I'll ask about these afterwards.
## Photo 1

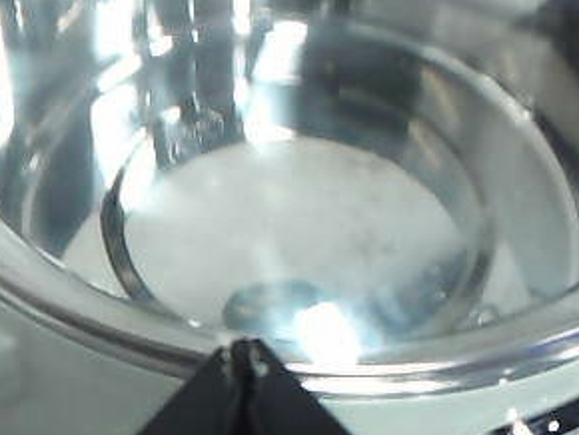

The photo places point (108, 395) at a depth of 7.5 inches.
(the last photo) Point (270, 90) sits 13.8 inches from the camera.
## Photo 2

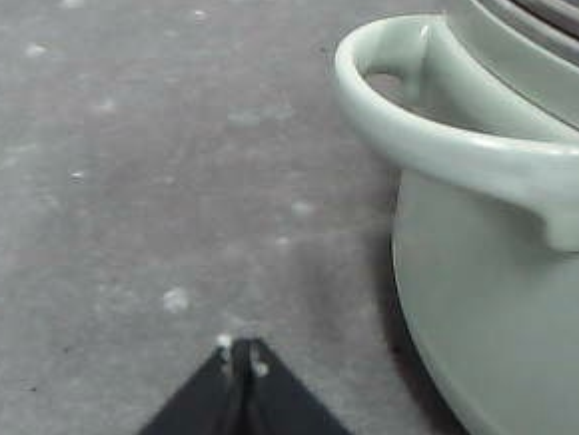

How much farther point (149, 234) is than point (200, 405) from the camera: 9.9 inches.
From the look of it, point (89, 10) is 21.5 inches from the camera.
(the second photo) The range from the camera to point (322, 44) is 20.1 inches.
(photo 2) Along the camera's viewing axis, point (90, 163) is 15.8 inches out.
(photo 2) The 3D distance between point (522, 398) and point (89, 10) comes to 16.0 inches.
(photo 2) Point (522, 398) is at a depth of 8.7 inches.
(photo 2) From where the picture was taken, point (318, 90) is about 18.3 inches away.
